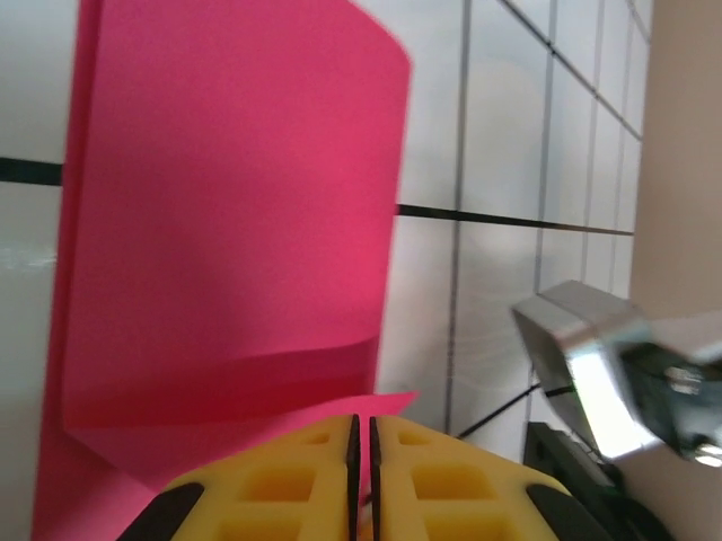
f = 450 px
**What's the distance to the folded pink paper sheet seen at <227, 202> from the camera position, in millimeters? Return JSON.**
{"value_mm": 104}

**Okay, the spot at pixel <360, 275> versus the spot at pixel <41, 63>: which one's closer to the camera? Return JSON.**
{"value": "spot at pixel <41, 63>"}

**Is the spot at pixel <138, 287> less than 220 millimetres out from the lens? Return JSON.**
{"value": true}

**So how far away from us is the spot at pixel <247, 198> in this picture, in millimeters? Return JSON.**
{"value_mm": 108}

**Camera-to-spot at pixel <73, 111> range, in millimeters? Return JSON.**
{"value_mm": 79}

